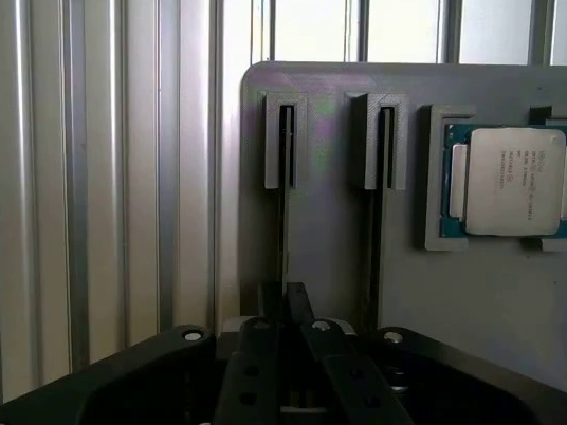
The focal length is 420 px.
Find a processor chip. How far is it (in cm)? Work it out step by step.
Pixel: (513, 180)
Edge pixels: (513, 235), (518, 127)
Size in the image = sqrt((518 - 513)^2 + (235 - 127)^2) = 108 px
True size ≈ 4.2 cm
Depth = focal length * true size / size in the image = 420 * 4.2 / 108 = 16.3 cm
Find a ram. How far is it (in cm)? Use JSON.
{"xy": [284, 234], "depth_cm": 16.9}
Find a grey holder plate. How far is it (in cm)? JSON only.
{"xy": [333, 245], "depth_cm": 17.5}
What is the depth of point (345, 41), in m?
0.176
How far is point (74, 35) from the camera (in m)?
0.177
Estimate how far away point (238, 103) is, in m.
0.176
